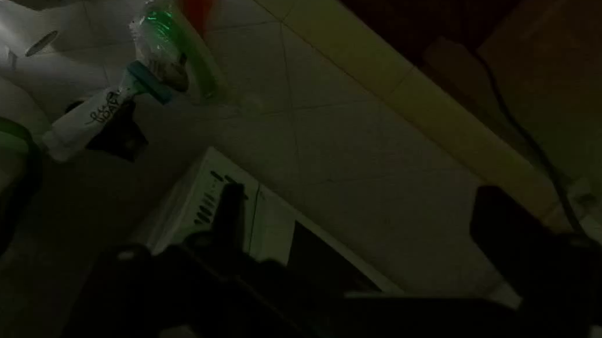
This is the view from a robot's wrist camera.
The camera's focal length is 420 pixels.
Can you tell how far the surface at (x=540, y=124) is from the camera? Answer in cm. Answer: It's 78.0 centimetres away.
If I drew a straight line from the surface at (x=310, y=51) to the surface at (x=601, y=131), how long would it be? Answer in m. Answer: Approximately 0.493 metres.
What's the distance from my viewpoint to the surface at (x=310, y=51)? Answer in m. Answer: About 0.509 metres from the camera.
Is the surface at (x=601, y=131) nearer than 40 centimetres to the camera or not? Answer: No
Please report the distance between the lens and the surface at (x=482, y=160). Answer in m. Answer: I'd estimate 0.586 metres.
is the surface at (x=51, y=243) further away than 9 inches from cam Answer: Yes
